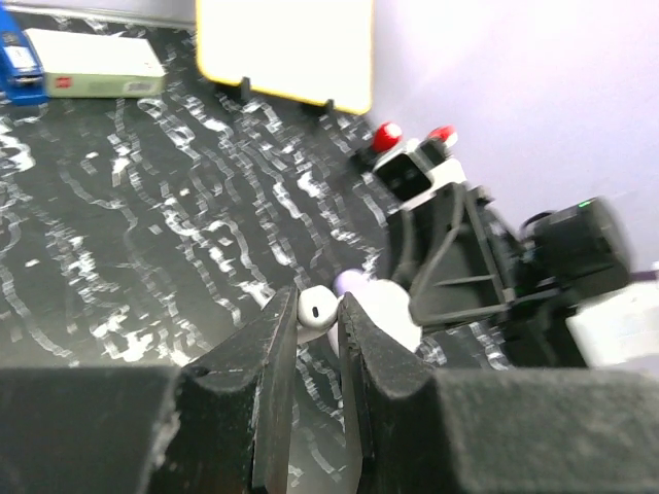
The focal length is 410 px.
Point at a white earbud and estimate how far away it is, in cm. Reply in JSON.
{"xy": [316, 303], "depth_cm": 14.3}
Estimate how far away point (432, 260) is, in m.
0.262
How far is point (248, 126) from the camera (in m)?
0.531
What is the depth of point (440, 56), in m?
0.651
